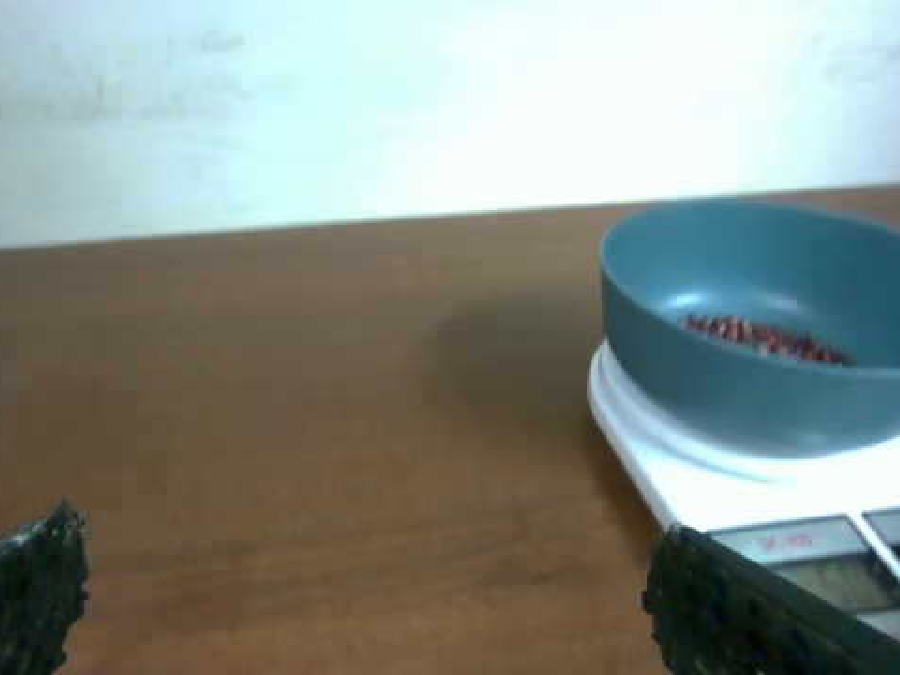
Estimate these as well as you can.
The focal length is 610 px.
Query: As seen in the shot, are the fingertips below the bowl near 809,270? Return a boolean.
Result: true
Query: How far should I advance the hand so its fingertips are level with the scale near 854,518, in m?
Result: 0.131 m
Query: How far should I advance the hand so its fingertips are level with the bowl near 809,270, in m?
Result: 0.253 m
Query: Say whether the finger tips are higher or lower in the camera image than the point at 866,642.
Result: higher
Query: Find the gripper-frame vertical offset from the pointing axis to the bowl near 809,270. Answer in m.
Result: down: 0.044 m
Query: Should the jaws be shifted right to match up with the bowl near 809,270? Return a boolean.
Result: true
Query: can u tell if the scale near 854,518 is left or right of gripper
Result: right
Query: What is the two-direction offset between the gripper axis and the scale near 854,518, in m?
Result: right: 0.208 m, down: 0.114 m
